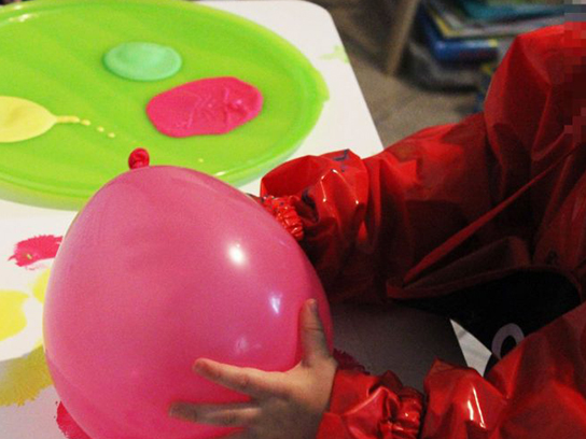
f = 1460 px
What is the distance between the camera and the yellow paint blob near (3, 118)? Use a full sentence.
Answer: The yellow paint blob near (3, 118) is at a depth of 48.9 inches.
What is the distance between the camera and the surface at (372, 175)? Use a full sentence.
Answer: The surface at (372, 175) is at a depth of 43.2 inches.
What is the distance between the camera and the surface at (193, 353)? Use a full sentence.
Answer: The surface at (193, 353) is at a depth of 34.5 inches.
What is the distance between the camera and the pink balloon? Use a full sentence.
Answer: The pink balloon is at a depth of 34.3 inches.
